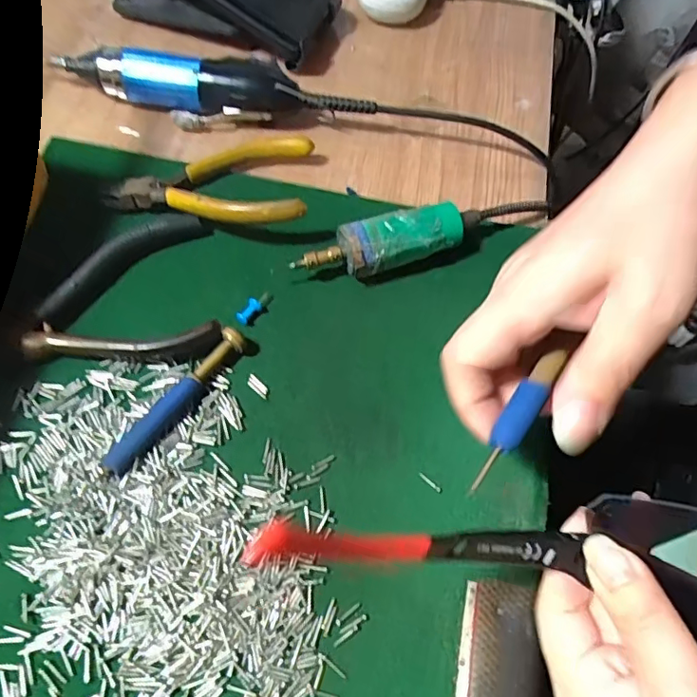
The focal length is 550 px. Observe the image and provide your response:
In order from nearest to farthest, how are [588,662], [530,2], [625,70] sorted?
[588,662], [530,2], [625,70]

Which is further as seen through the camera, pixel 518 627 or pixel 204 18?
pixel 204 18

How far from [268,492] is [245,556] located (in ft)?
0.095

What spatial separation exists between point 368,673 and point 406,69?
376 millimetres

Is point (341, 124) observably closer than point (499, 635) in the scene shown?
No

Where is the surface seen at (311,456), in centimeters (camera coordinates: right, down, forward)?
(-1.7, 5.1, 26.2)

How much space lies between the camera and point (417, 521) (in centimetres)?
25.0

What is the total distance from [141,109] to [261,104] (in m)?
0.086

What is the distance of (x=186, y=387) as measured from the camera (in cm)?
26.3

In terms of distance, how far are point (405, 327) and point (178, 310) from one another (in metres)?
0.119

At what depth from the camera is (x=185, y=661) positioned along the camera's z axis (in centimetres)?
22.0

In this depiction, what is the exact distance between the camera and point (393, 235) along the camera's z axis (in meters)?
0.291

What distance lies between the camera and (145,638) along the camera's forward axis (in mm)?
223

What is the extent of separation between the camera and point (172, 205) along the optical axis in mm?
312

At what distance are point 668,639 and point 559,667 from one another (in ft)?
0.136

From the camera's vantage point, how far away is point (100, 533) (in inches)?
9.44

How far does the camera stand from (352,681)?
0.221 meters

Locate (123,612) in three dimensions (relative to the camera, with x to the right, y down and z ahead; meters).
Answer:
(-0.092, 0.108, 0.227)

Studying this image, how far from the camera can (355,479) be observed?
0.846ft

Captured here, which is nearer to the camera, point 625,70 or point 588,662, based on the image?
point 588,662

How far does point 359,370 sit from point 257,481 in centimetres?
7.3

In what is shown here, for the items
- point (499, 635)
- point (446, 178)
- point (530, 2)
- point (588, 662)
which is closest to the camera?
point (588, 662)

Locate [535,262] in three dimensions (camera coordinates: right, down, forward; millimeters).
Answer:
(66, -30, 196)
